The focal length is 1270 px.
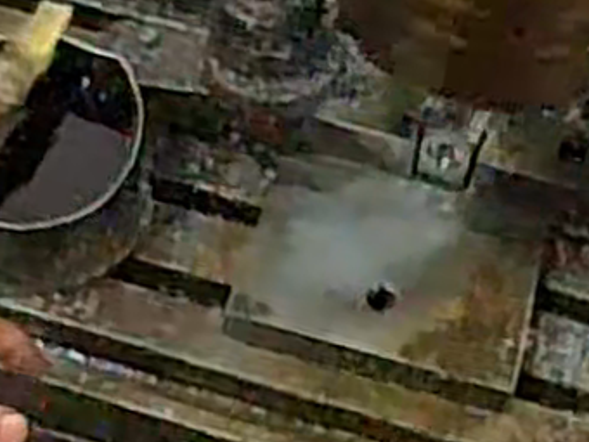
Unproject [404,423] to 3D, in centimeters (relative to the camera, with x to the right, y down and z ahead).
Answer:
(4.7, 8.7, 54.0)

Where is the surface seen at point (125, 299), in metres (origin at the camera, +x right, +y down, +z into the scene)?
(-0.076, 0.035, 0.568)

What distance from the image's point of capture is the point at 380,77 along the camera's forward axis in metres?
0.578

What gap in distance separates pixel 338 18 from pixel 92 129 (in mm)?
130

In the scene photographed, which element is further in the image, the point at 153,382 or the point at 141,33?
the point at 141,33

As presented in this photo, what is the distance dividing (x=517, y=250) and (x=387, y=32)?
114 mm

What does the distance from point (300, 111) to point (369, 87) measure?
0.034 metres

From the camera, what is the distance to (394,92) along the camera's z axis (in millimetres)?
581

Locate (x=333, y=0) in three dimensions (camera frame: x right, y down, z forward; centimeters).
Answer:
(1.7, -9.5, 55.9)

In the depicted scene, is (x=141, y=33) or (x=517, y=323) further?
(x=141, y=33)

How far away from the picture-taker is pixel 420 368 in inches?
21.59

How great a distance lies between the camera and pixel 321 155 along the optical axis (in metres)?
0.599

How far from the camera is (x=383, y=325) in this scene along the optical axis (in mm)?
554

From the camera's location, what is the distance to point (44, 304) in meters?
0.560

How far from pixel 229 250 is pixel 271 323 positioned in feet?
0.149

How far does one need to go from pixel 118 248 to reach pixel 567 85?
213 mm

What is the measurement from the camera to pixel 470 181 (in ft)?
1.953

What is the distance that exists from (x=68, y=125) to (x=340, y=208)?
0.135 meters

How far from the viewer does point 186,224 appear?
585 mm

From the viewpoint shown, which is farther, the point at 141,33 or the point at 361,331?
the point at 141,33

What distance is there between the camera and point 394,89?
0.580 m
